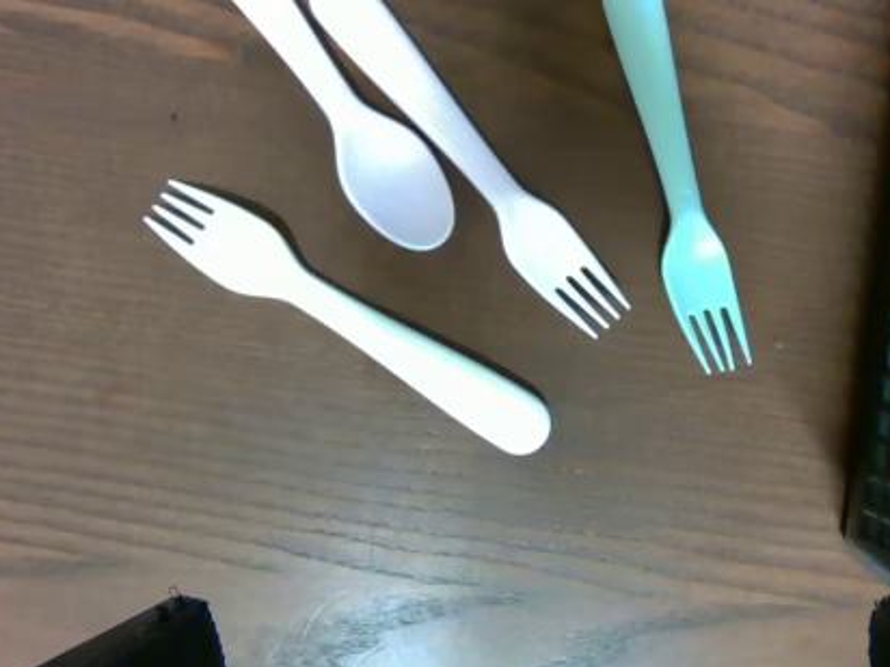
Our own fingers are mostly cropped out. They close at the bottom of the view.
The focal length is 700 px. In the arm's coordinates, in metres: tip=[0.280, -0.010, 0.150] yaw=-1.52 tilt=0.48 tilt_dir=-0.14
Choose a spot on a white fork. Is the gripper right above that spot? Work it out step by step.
White fork: at (221, 238)
Spot straight below the gripper: (486, 489)
Gap right in the picture ≈ -0.094 m
Gap up in the picture ≈ 0.088 m
Picture right, in the arm's axes = (cos(yaw), sin(yaw)) = (cos(-1.52), sin(-1.52)) = (0.051, -0.999)
Picture up, in the arm's axes = (-sin(yaw), cos(yaw)) = (0.999, 0.051)
Move = gap right × picture right + gap up × picture up = -0.094 × (0.051, -0.999) + 0.088 × (0.999, 0.051) = (0.083, 0.098) m
Target = tip + move = (0.280, -0.010) + (0.083, 0.098) = (0.363, 0.088) m
Distance to move = √(0.083² + 0.098²) = 0.128 m
Lined up (within 0.02 m)? 0.128 ≥ 0.02, so no
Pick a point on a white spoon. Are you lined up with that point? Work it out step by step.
White spoon: at (394, 182)
Spot straight below the gripper: (486, 489)
Gap right in the picture ≈ -0.034 m
Gap up in the picture ≈ 0.109 m
Picture right, in the arm's axes = (cos(yaw), sin(yaw)) = (cos(-1.52), sin(-1.52)) = (0.051, -0.999)
Picture up, in the arm's axes = (-sin(yaw), cos(yaw)) = (0.999, 0.051)
Move = gap right × picture right + gap up × picture up = -0.034 × (0.051, -0.999) + 0.109 × (0.999, 0.051) = (0.107, 0.040) m
Target = tip + move = (0.280, -0.010) + (0.107, 0.040) = (0.387, 0.030) m
Distance to move = √(0.107² + 0.040²) = 0.114 m
Lined up (within 0.02 m)? 0.114 ≥ 0.02, so no
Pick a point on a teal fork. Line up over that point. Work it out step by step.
Teal fork: at (696, 273)
Spot straight below the gripper: (486, 489)
Gap right in the picture ≈ 0.076 m
Gap up in the picture ≈ 0.080 m
Picture right, in the arm's axes = (cos(yaw), sin(yaw)) = (cos(-1.52), sin(-1.52)) = (0.051, -0.999)
Picture up, in the arm's axes = (-sin(yaw), cos(yaw)) = (0.999, 0.051)
Move = gap right × picture right + gap up × picture up = 0.076 × (0.051, -0.999) + 0.080 × (0.999, 0.051) = (0.084, -0.072) m
Target = tip + move = (0.280, -0.010) + (0.084, -0.072) = (0.364, -0.082) m
Distance to move = √(0.084² + (-0.072)²) = 0.111 m
Already lined up (within 0.02 m)? 0.111 ≥ 0.02, so no
